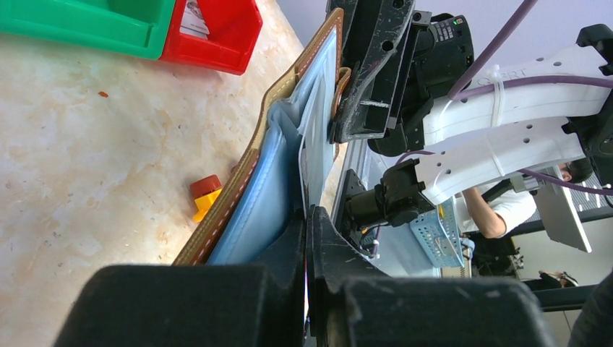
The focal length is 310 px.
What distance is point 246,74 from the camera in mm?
445

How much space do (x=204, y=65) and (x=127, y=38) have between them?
91 millimetres

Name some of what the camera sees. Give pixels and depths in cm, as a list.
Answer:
- card [315, 137]: 14.6 cm

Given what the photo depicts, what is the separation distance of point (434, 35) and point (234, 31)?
226mm

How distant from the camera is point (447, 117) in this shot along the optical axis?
34.4 cm

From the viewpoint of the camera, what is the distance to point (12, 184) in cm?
18.9

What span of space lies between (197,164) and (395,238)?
559 millimetres

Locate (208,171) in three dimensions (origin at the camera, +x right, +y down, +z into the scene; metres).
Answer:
(-0.108, -0.002, 0.327)

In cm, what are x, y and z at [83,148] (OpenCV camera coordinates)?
(-17.0, -1.9, 23.0)

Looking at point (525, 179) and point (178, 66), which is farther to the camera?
point (525, 179)

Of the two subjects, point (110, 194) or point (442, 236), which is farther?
point (442, 236)

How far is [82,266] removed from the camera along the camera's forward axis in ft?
0.677

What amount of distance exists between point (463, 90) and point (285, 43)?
0.365m

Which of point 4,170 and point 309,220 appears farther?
point 4,170

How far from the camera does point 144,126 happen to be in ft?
0.914

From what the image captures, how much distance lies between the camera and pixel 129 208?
245 millimetres

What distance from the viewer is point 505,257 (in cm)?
465.6

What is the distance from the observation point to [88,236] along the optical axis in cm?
21.5
